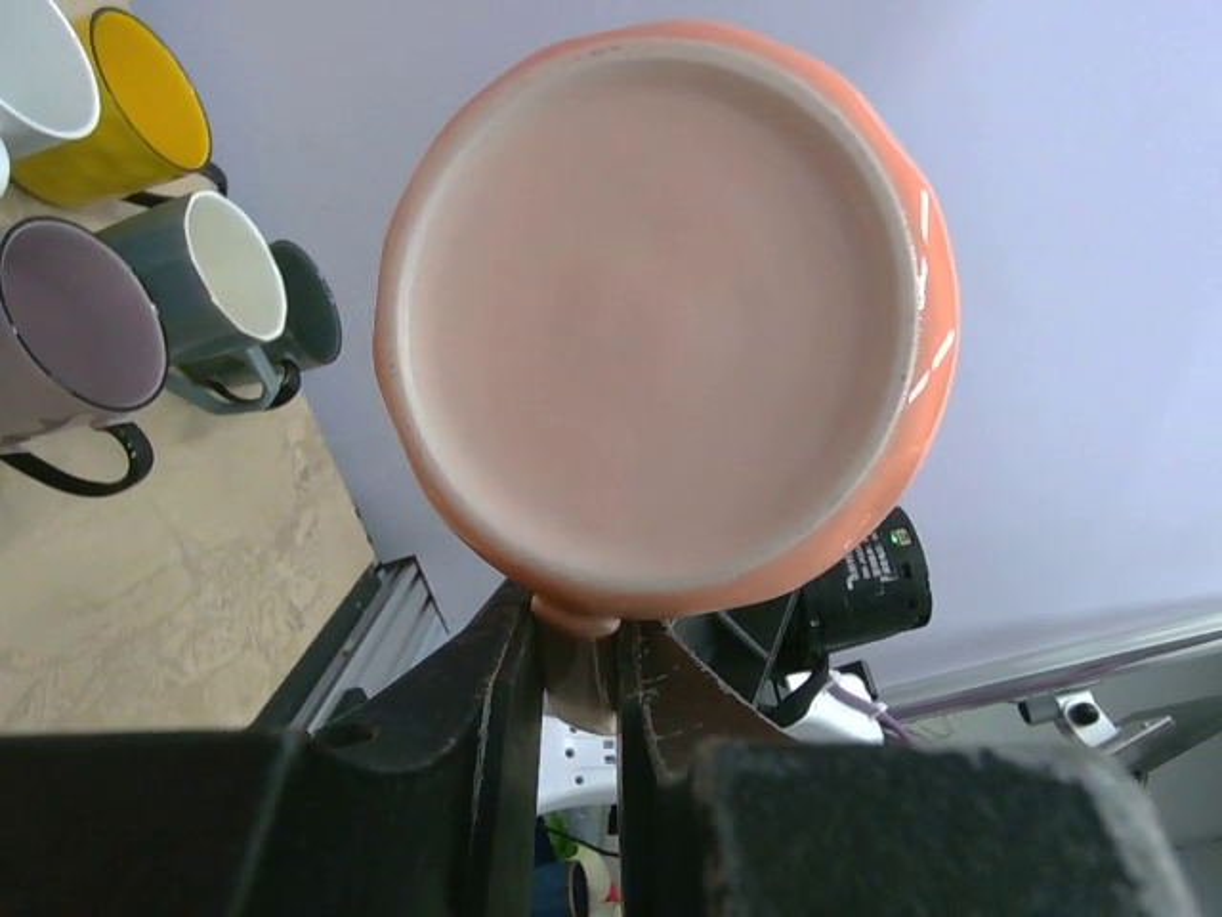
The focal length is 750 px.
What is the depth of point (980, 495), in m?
0.708
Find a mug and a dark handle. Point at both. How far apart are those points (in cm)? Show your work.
Mug: at (83, 342), depth ≈ 36.9 cm
Dark handle: at (128, 434), depth ≈ 34.5 cm
Offset across the image ≈ 6.1 cm
Depth offset = 36.9 − 34.5 = 2.4 cm
Total distance = √(offset across the image² + depth offset²) = √(6.1² + 2.4²) = 6.6 cm
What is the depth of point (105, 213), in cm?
47.7
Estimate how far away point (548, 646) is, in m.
0.115
